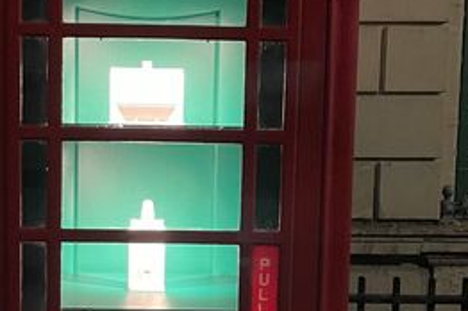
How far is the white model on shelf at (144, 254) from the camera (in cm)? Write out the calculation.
Edge pixels: (146, 199), (146, 294)
Physical size ~ 27.0 cm
Apparent size = 294 - 199 = 95 px
Focal length ~ 1030 px
Distance = focal length * physical size / apparent size = 1030 * 27.0 / 95 = 292.7 cm
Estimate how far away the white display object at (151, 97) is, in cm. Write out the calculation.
Edge pixels: (108, 93), (184, 93)
Physical size ~ 20.9 cm
Apparent size = 184 - 108 = 76 px
Distance = focal length * physical size / apparent size = 1030 * 20.9 / 76 = 283.2 cm
